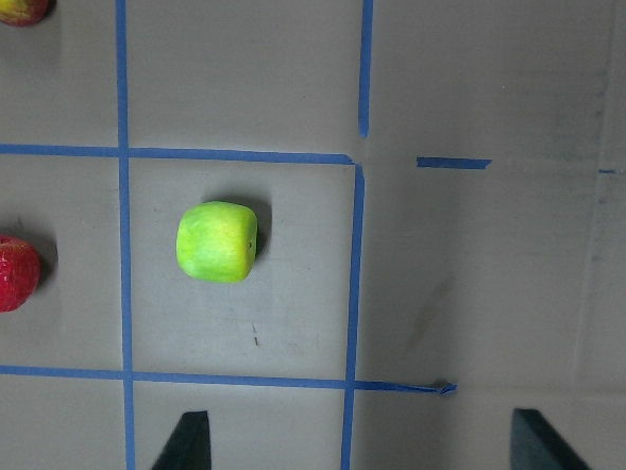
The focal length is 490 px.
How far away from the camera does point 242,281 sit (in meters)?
0.515

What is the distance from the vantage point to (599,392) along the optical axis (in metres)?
0.514

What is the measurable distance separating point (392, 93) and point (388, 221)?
12.7 cm

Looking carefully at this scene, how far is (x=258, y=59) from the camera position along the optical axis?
0.481 m

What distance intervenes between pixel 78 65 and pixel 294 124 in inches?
8.69

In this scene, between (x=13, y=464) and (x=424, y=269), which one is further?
(x=13, y=464)

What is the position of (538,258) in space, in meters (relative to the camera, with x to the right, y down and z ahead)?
(0.231, 0.024, 0.497)

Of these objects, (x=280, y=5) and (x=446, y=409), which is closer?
(x=280, y=5)

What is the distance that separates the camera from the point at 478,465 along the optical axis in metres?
0.532

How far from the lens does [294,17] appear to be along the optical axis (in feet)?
1.555

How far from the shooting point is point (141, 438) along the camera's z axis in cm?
54.6

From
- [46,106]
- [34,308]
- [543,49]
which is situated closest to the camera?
[543,49]

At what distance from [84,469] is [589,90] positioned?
66.7cm

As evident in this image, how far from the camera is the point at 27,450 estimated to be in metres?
0.554

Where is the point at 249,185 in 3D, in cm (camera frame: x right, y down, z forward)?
(-6.4, -5.0, 50.0)

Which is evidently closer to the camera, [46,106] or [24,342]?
[46,106]

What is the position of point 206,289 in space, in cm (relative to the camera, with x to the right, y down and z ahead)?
(-11.1, 5.7, 51.8)

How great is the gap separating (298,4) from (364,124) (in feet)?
0.426

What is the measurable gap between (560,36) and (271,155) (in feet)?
0.989

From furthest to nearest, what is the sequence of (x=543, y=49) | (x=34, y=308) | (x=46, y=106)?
(x=34, y=308) → (x=46, y=106) → (x=543, y=49)

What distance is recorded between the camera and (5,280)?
1.514 feet

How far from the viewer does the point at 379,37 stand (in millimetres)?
473

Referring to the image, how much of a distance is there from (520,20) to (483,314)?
0.956 ft
